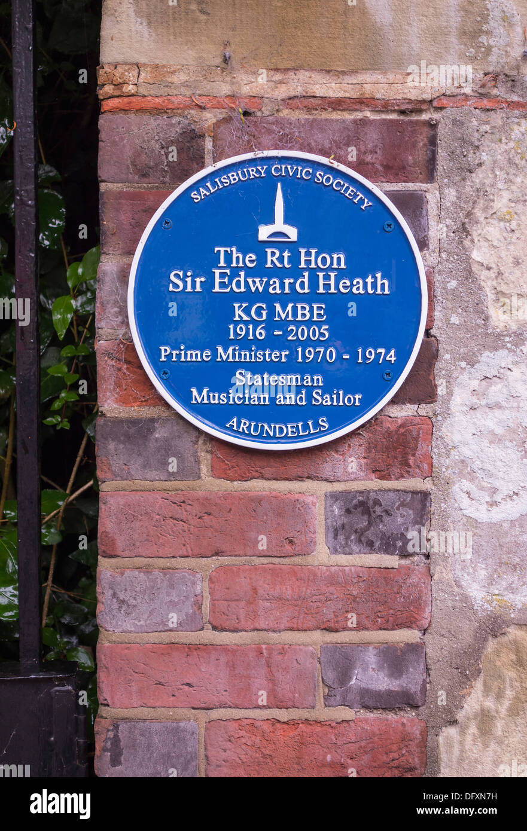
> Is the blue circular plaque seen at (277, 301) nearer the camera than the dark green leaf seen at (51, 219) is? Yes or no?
yes
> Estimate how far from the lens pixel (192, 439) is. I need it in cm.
77.4
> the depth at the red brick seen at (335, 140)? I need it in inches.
30.4
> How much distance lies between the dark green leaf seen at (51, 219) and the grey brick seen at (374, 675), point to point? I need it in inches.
24.4
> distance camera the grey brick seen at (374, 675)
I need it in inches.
30.6
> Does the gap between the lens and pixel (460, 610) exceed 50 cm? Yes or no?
yes
